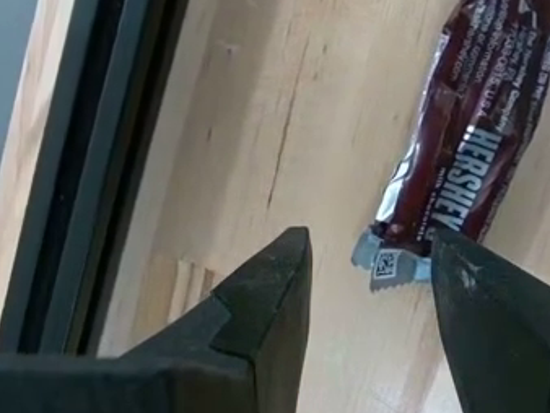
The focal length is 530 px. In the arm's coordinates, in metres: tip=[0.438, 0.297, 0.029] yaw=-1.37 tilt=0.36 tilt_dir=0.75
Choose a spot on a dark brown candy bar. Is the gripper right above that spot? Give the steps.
Dark brown candy bar: pixel (505, 34)
Spot straight below the gripper: (386, 239)
Gap right in the picture ≈ 0.028 m
Gap up in the picture ≈ 0.048 m
Picture right, in the arm's axes = (cos(yaw), sin(yaw)) = (cos(-1.37), sin(-1.37)) = (0.199, -0.980)
Picture up, in the arm's axes = (-sin(yaw), cos(yaw)) = (0.980, 0.199)
Move = gap right × picture right + gap up × picture up = 0.028 × (0.199, -0.980) + 0.048 × (0.980, 0.199) = (0.053, -0.018) m
Goal = tip + move = (0.438, 0.297) + (0.053, -0.018) = (0.491, 0.279) m
Length of the move = √(0.053² + (-0.018)²) = 0.056 m
Lined up (within 0.02 m)? 0.056 ≥ 0.02, so no
